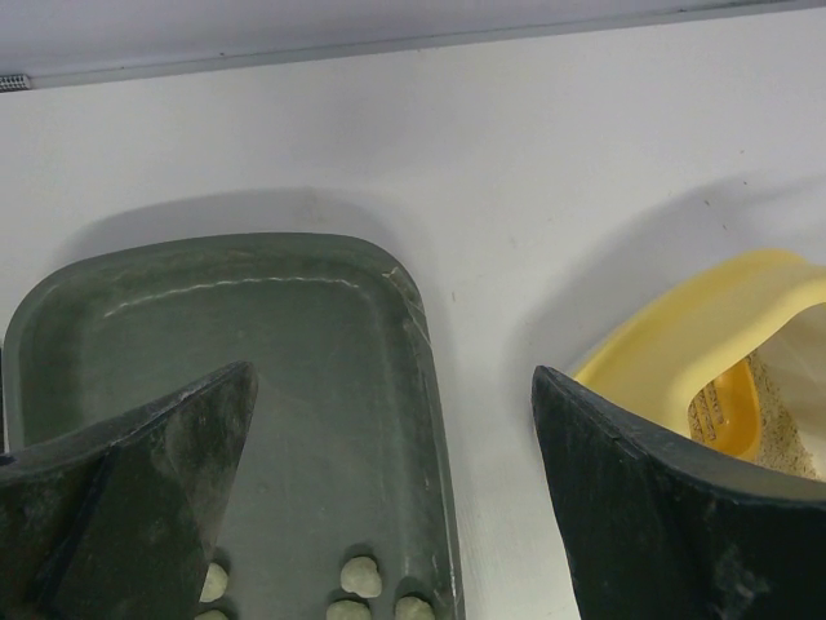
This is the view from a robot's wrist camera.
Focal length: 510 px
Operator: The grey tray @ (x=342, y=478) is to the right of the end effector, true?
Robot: no
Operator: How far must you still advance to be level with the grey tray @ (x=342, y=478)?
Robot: about 72 mm
